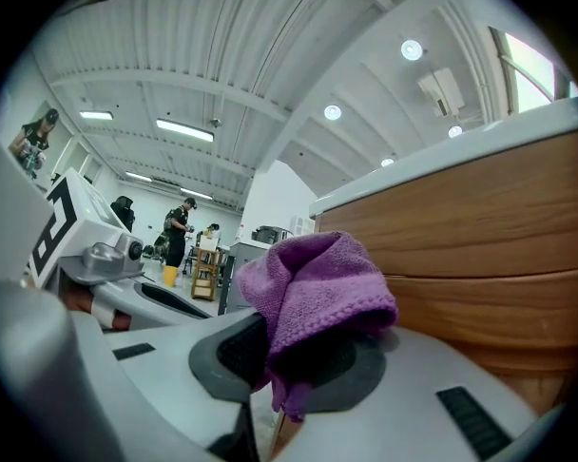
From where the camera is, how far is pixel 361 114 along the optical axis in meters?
4.019

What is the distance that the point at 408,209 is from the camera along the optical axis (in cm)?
9.0

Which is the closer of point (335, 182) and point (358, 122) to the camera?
point (358, 122)

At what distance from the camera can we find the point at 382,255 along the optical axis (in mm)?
102

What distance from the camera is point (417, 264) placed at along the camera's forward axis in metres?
0.076

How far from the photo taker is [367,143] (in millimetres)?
5167

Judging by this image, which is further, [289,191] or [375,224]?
[289,191]

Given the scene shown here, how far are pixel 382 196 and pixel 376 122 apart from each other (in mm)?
6554

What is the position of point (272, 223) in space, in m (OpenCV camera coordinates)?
(-0.441, -0.190, 3.784)

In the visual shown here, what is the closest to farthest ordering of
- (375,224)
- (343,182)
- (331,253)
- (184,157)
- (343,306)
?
(343,306)
(331,253)
(375,224)
(184,157)
(343,182)

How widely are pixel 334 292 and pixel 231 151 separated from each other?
371.2 cm

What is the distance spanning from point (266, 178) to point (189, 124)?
2.018 m

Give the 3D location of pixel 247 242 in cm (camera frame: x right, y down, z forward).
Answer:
(-24.1, 6.9, 81.6)

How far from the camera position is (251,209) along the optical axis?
10.151 feet

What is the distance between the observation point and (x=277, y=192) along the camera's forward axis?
13.247 feet

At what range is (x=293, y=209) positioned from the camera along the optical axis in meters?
4.347

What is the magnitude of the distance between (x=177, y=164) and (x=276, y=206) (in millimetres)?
3275

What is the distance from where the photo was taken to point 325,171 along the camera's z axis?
22.752 ft

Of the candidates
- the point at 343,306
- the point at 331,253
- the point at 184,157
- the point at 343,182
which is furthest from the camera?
the point at 343,182

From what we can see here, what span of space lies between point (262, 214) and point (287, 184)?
1583mm

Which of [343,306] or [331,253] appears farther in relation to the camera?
[331,253]

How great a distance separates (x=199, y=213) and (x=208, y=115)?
349.1 centimetres

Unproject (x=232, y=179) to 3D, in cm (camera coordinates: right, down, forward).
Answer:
(-174.0, -160.5, 413.5)
